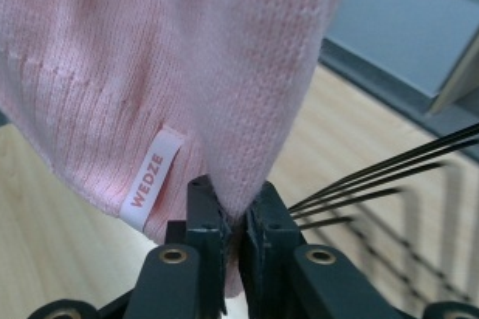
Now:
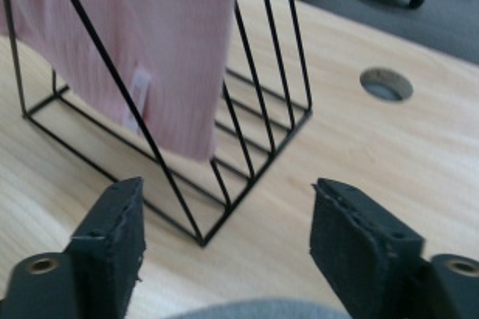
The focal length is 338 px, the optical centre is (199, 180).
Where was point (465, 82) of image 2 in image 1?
out of view
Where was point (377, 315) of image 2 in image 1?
on the gripper
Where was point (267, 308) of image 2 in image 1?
out of view
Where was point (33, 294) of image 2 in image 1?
on the gripper
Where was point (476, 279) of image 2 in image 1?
on the gripper
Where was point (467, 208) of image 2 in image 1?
out of view
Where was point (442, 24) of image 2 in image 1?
out of view
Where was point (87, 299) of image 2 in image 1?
on the gripper
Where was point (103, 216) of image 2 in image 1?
on the gripper
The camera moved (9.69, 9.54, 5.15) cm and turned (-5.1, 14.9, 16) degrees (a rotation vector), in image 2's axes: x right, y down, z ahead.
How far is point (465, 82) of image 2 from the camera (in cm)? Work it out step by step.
Same point in image 1: out of view, so can't triangulate
Estimated depth ≈ 32.8 cm
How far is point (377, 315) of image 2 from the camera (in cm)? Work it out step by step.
Same point in image 1: it moves with the camera, so can't triangulate
Estimated depth ≈ 7.5 cm
